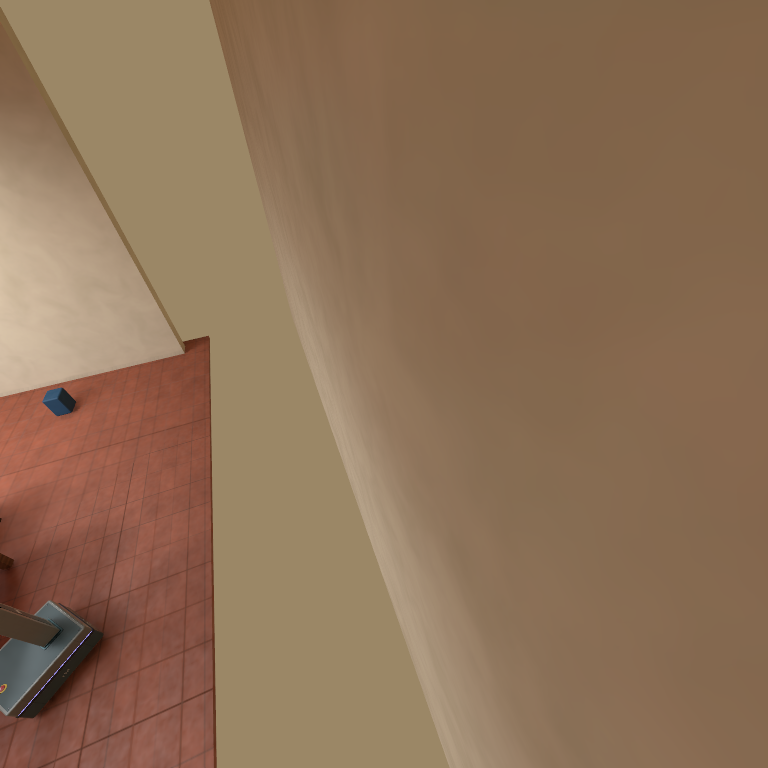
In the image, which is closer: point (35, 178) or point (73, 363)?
point (35, 178)

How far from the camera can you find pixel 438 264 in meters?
0.465

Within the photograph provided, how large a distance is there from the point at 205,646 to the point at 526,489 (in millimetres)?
3207

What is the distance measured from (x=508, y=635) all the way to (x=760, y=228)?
0.669m

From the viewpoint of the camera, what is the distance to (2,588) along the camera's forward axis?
2935 mm

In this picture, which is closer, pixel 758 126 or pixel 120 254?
pixel 758 126

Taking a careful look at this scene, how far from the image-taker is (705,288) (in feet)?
0.615

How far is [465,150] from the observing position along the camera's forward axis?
0.346m

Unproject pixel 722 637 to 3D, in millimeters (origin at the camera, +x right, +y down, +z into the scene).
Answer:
(228, 171, 233)

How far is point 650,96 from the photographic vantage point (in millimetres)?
187

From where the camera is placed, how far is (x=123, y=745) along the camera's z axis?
2.217 metres

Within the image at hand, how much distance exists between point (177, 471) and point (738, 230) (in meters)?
4.395

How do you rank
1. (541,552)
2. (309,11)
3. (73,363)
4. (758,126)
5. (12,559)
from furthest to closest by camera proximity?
(73,363) > (12,559) > (309,11) > (541,552) > (758,126)

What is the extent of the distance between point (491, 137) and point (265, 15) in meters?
1.295

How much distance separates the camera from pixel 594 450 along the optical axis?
29.5cm

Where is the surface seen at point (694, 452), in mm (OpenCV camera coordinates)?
(194, 43, 217)

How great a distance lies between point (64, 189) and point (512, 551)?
17.283ft

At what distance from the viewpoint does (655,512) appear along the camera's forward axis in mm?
255

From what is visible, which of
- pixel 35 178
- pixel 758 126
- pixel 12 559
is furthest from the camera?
pixel 35 178

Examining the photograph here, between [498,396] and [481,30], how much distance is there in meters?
0.337

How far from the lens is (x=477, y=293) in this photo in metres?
0.396

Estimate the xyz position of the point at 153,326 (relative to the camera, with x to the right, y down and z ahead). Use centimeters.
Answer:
(-322.7, -80.5, 484.7)
